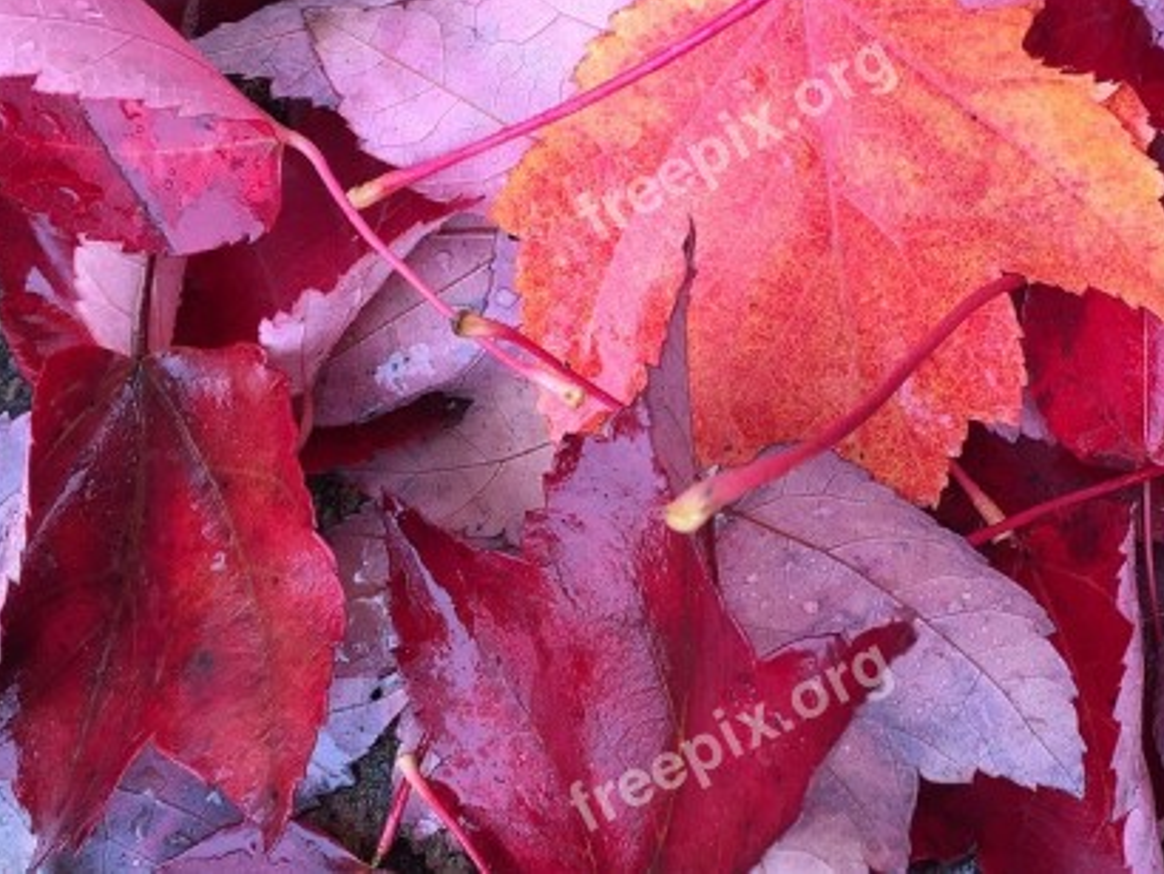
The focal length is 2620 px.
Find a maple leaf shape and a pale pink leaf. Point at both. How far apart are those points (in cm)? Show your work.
Maple leaf shape: at (833, 208), depth ≈ 29.6 cm
Pale pink leaf: at (523, 7), depth ≈ 29.9 cm
Gap across the image ≈ 4.2 cm
Depth gap = 29.9 - 29.6 = 0.3 cm
Straight-line distance = √(gap across the image² + depth gap²) = √(4.2² + 0.3²) = 4.2 cm
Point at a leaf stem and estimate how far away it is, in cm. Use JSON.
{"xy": [662, 55], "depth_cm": 29.1}
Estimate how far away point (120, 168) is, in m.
0.30
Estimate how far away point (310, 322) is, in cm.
31.1
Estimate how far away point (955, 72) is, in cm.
29.0
